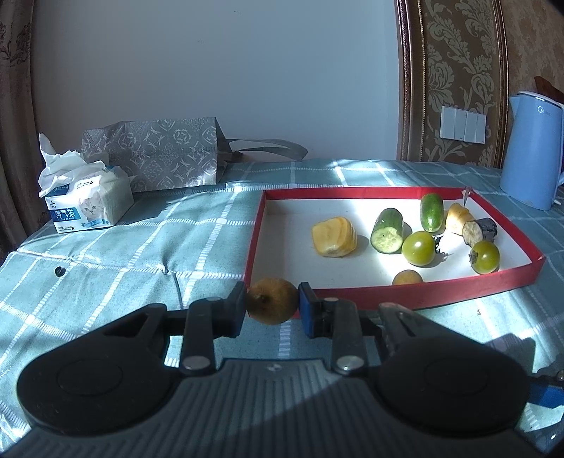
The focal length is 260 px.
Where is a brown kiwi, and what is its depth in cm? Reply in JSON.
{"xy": [272, 300], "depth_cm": 13.2}
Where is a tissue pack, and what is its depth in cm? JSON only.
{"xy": [86, 204], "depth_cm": 31.3}
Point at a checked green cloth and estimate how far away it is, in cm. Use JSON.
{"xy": [123, 254], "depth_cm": 27.9}
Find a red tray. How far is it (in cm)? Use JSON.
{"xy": [416, 299], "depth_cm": 17.6}
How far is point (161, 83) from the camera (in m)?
0.63
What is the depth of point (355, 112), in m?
0.64
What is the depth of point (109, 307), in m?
0.20
